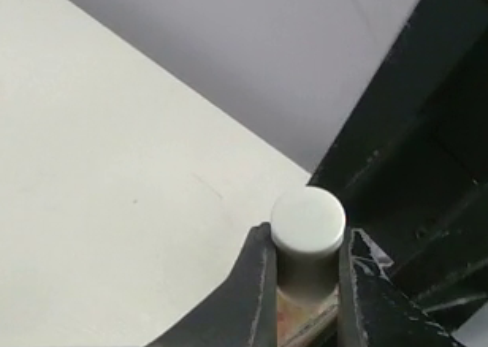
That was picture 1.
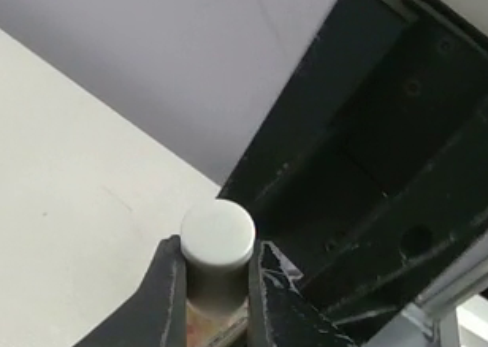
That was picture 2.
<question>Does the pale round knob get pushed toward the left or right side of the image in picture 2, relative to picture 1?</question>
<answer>Left.</answer>
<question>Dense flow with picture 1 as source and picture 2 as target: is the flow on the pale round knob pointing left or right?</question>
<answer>Left.</answer>
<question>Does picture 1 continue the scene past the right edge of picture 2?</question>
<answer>No.</answer>
